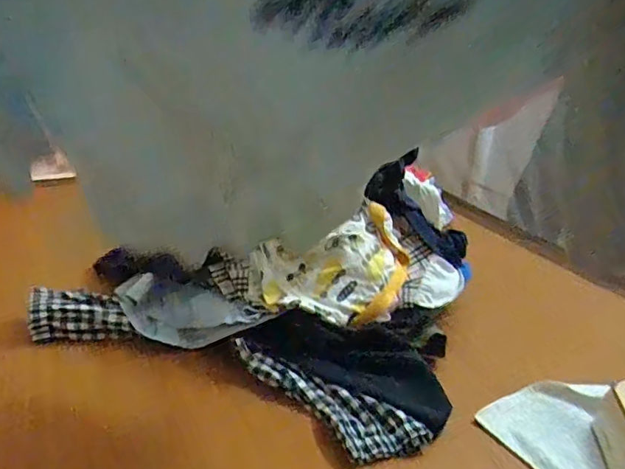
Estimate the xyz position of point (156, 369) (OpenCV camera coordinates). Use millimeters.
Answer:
(-212, 184, 690)

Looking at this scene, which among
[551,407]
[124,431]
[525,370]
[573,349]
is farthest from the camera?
[525,370]

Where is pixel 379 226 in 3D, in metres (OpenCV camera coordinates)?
(0.100, -0.011, 0.770)

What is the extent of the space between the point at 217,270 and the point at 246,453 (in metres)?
0.27

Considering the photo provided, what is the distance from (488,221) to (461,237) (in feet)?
1.29

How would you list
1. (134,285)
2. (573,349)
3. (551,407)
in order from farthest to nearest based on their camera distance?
1. (573,349)
2. (134,285)
3. (551,407)

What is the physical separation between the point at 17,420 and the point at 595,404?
2.332ft

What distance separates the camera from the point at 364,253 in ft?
2.39

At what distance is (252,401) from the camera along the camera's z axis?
25.12 inches

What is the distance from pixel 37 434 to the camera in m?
0.58

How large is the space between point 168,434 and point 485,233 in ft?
3.18

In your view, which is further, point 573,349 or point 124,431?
point 573,349

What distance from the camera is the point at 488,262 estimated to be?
4.367ft

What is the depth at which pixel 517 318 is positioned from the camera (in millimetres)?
1214

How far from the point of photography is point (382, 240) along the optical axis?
2.525ft

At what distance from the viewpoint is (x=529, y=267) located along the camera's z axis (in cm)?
118.6

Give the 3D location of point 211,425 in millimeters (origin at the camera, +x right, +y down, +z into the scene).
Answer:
(-119, 226, 597)

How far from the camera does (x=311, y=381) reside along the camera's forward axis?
65.9 cm

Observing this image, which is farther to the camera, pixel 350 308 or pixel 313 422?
pixel 350 308

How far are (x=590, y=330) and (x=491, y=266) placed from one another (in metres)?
0.31

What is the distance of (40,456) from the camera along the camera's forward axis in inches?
21.86

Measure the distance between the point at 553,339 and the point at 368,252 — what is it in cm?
64.2

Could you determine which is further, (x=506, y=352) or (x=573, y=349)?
(x=506, y=352)
